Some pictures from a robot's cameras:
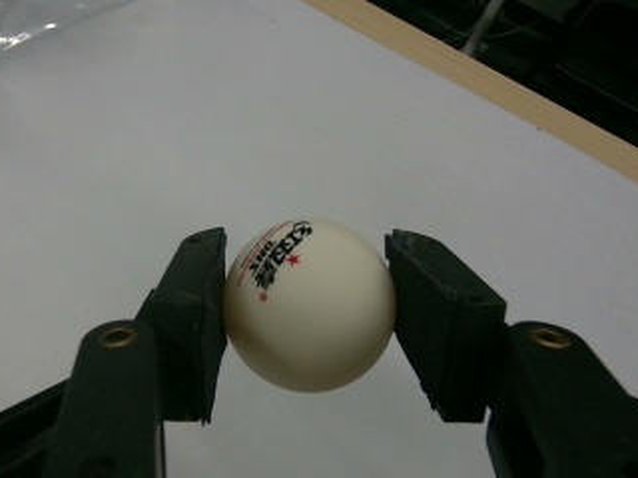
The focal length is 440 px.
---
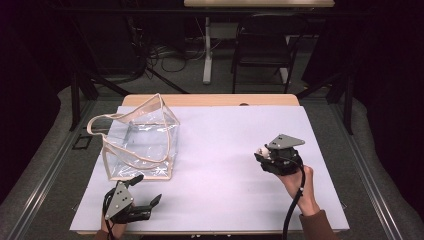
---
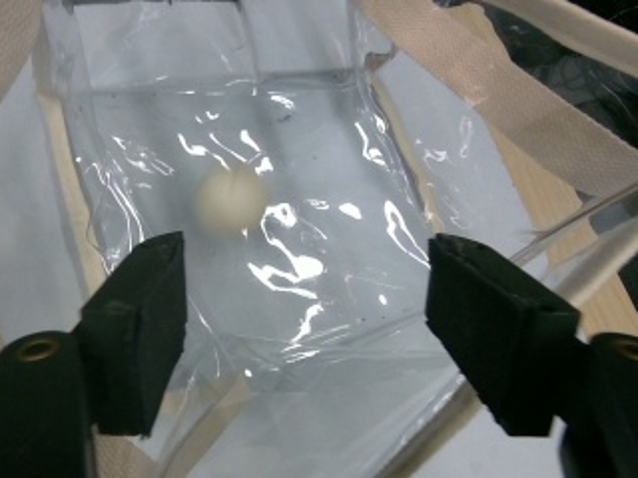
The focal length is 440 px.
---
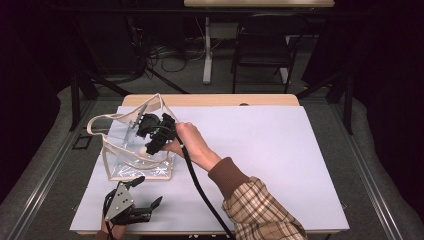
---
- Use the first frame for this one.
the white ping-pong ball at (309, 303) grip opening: 1.5 inches
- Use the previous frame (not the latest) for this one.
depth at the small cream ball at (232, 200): 11.4 inches
